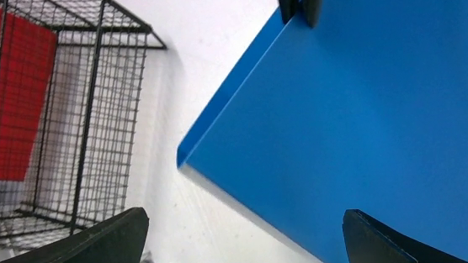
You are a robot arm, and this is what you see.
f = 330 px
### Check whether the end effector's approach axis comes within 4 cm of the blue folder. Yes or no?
no

